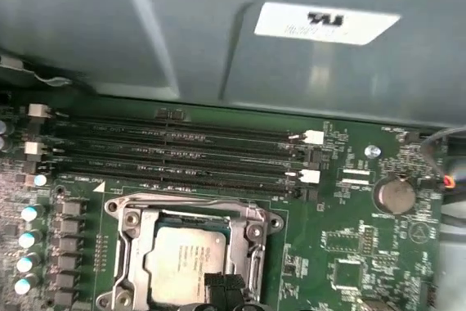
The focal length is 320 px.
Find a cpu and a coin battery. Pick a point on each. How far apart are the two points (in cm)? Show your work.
Cpu: at (184, 262), depth ≈ 18.3 cm
Coin battery: at (394, 195), depth ≈ 18.4 cm
Difference in the image plane ≈ 12.6 cm
Depth difference = 18.4 - 18.3 = 0.1 cm
Total distance = sqrt(difference in the image plane^2 + depth difference^2) = sqrt(12.6^2 + 0.1^2) = 12.6 cm
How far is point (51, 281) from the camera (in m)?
0.19
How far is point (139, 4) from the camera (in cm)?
8.2
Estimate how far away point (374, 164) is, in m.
0.19
